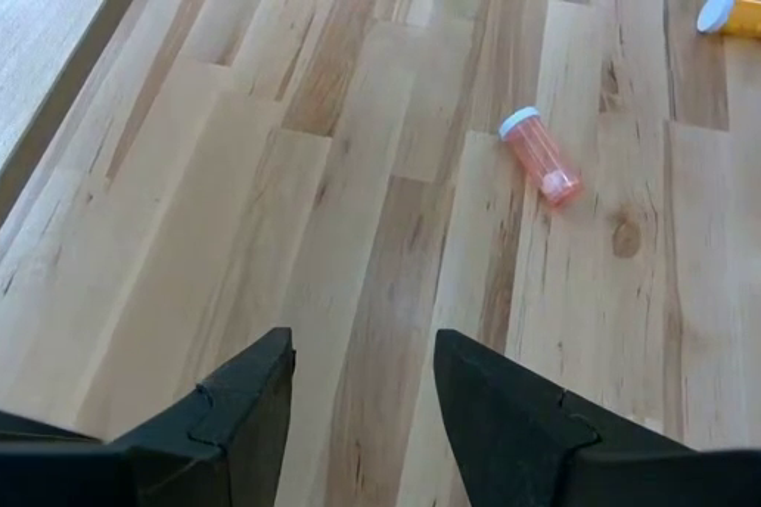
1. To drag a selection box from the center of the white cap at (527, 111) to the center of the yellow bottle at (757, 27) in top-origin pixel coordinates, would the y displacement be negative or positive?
negative
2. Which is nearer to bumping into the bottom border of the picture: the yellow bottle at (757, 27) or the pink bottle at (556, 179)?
the pink bottle
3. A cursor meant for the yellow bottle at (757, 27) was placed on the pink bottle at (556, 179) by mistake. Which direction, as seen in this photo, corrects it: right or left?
right
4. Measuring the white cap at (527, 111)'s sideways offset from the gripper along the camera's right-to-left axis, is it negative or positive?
negative
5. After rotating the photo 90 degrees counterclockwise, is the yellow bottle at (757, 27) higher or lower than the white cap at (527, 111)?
higher
